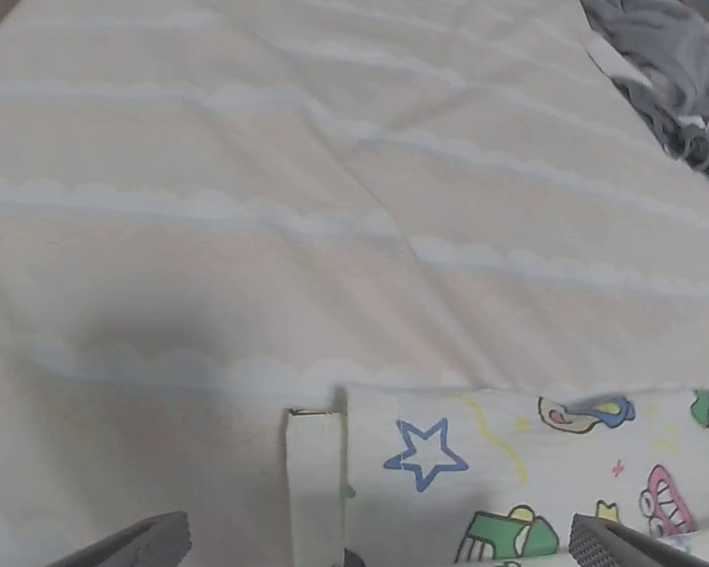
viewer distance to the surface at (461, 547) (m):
0.107
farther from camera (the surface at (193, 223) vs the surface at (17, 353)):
surface at (193, 223)
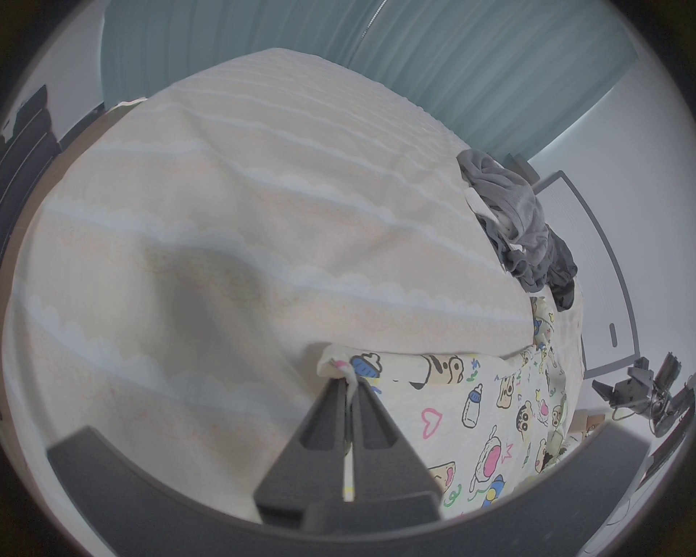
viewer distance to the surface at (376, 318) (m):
0.120
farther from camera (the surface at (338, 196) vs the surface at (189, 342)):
surface at (338, 196)
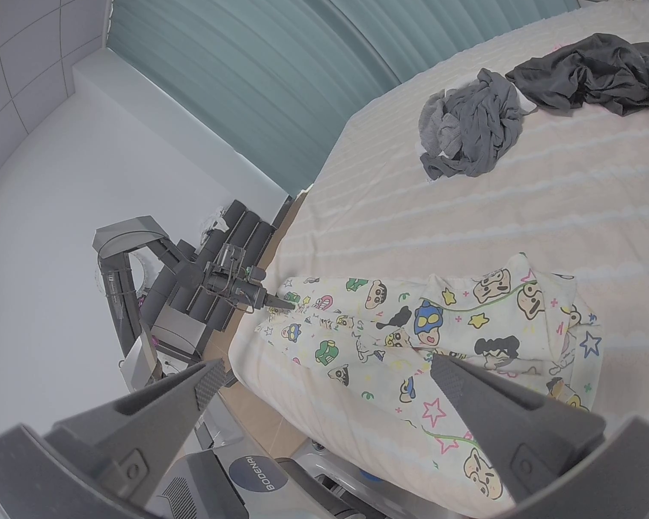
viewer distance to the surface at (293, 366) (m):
0.412
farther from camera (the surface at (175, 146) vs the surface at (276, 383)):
surface at (175, 146)
